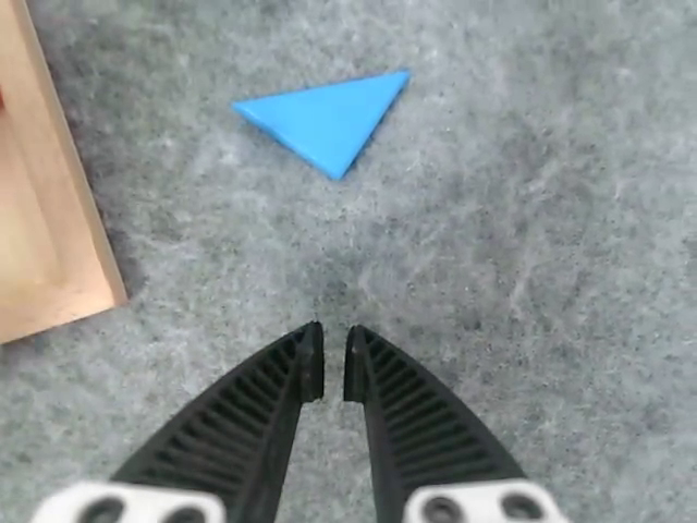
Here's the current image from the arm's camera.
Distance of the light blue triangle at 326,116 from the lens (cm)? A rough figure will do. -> 13
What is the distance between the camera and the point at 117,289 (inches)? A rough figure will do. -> 5
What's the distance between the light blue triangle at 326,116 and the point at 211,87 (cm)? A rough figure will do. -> 3
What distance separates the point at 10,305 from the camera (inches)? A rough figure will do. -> 5
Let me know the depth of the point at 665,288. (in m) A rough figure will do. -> 0.15
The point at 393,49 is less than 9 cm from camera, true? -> no
